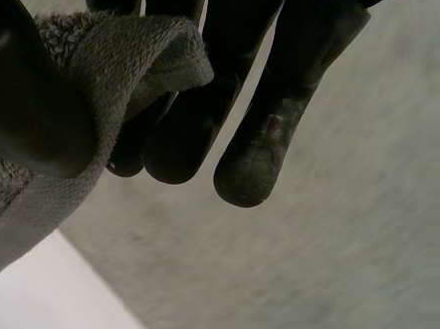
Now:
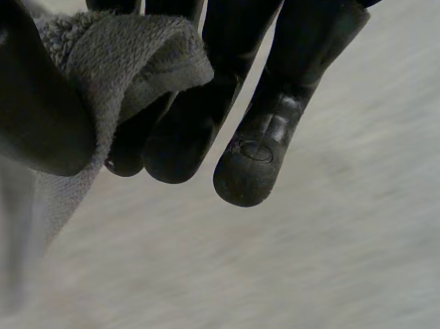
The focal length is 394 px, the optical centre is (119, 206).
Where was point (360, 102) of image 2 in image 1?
out of view
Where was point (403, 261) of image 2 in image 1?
[402, 59]
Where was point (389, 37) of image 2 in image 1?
out of view
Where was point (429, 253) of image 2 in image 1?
[427, 45]
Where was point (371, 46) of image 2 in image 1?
out of view
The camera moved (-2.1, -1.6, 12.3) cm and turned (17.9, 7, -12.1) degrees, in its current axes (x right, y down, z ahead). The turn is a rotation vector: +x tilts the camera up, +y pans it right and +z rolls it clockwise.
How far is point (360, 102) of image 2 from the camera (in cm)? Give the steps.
Same point in image 1: out of view, so can't triangulate
Depth ~ 53.4 cm
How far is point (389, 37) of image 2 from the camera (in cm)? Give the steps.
Same point in image 1: out of view, so can't triangulate
Depth ~ 54.0 cm
